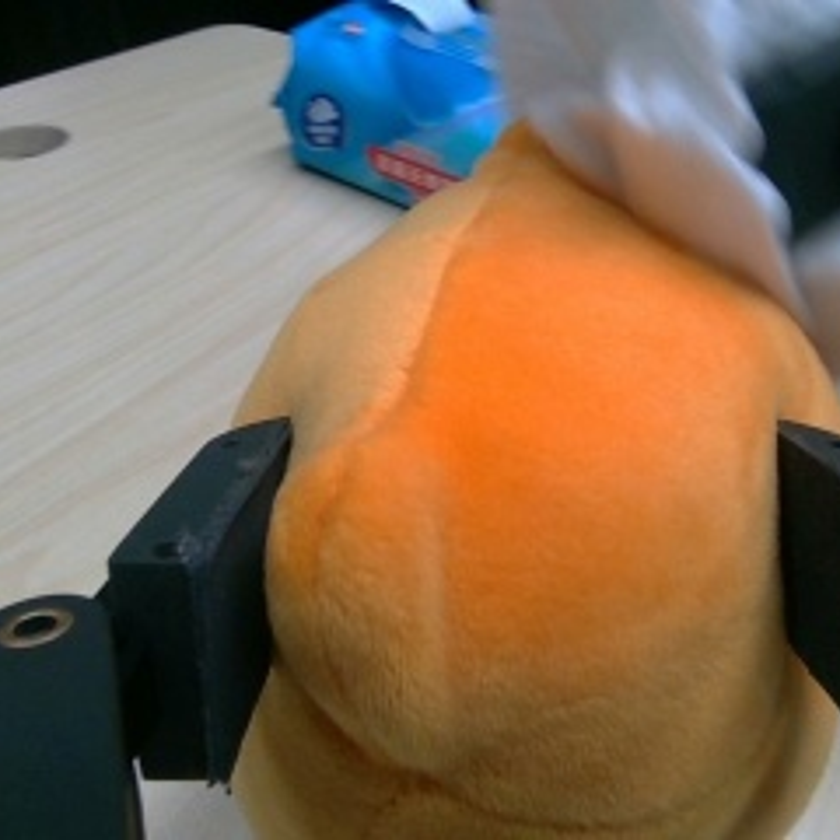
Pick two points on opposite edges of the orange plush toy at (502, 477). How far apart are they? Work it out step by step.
Actual span ≈ 5.4 cm
Endpoints: (285, 477), (775, 477)
Apparent span = 775 − 285 = 490 px
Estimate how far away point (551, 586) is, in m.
0.071
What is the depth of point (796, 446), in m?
0.085
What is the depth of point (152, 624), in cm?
6.7
